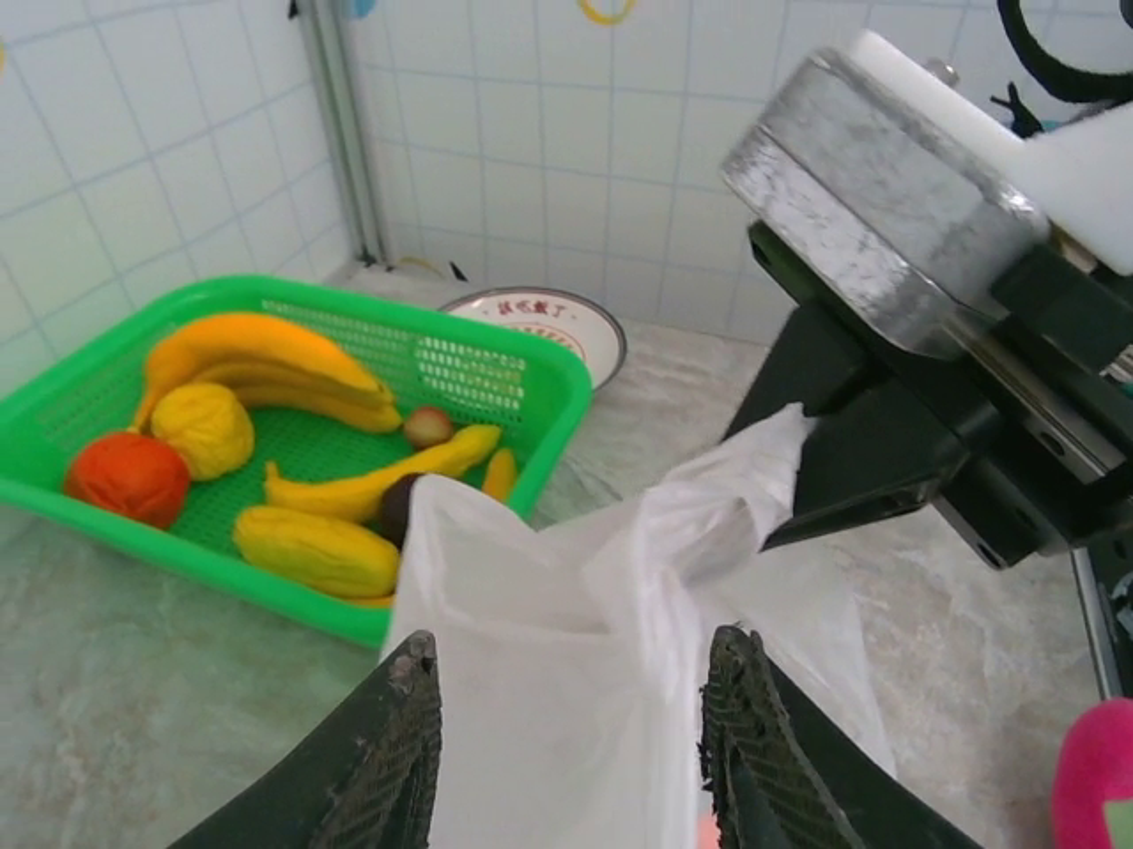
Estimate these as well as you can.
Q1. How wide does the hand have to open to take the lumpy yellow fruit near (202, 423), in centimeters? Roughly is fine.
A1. 7 cm

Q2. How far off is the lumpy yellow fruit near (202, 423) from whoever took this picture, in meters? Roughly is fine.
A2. 0.51 m

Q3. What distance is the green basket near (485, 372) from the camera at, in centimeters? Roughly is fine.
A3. 54 cm

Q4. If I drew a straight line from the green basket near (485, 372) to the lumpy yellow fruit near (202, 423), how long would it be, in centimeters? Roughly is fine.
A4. 21 cm

